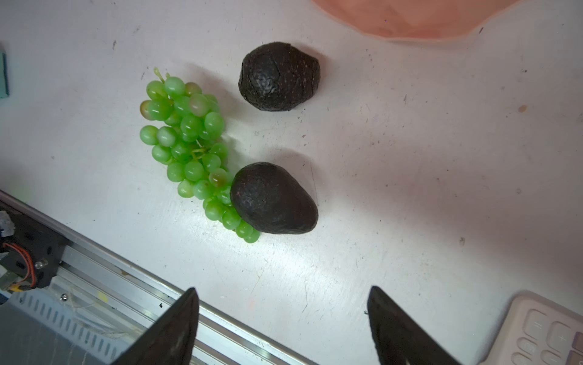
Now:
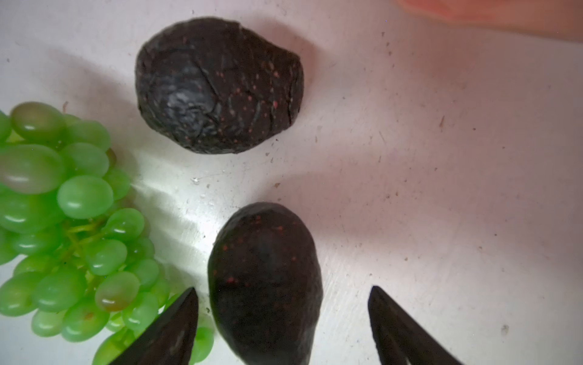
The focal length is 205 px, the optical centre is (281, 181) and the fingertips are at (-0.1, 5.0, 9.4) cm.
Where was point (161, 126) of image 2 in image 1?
[252, 89]
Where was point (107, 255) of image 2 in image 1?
[213, 160]
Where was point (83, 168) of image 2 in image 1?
[213, 109]
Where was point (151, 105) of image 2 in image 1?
[250, 78]
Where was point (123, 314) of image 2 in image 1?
[219, 190]
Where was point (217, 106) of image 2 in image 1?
[279, 77]
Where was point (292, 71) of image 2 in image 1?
[314, 65]
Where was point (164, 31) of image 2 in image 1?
[258, 47]
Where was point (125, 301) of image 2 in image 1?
[222, 181]
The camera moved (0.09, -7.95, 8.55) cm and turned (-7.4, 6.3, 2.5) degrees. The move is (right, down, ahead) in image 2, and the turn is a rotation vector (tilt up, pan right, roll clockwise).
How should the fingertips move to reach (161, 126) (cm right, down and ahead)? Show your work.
Same point in image 1: (252, 89)
Lens distortion: small, but non-square pixels can throw off triangulation
Depth by eye ≈ 8.9 cm
Right of the camera = (x - centre x) * depth / focal length = (161 - 281) * 8.9 / 205 = -5.2 cm
Down from the camera = (y - centre y) * depth / focal length = (126 - 181) * 8.9 / 205 = -2.4 cm
From the fingertips = (right, down, depth) - fingertips = (-5.2, -2.4, 8.9) - (-0.1, 5.0, 9.4) = (-5.1, -7.4, -0.5) cm
If I closed now, would that point be between the fingertips? no
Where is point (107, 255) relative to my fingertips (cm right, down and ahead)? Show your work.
Same point in image 1: (213, 160)
Lens distortion: small
Without the rotation = (213, 160) rotated by (7.4, -6.3, -2.5) degrees = (184, 135)
Shift in y = 135 - 255 = -120 px
Pixels from centre = 135 - 181 = -46 px
Depth = (focal length * move down - pixels from centre * move ahead) / shift = (205 * (-7.95) - (-46) * 8.55) / (-120) = (-1629.75 - (-393.3)) / (-120) = -1236.45 / (-120) = 10.3 cm
Right of the camera ≈ -8.7 cm
Down from the camera ≈ 3.5 cm
From the fingertips = (right, down, depth) - fingertips = (-8.7, 3.5, 10.3) - (-0.1, 5.0, 9.4) = (-8.6, -1.5, 0.9) cm
If I closed now, would that point be between the fingertips? no
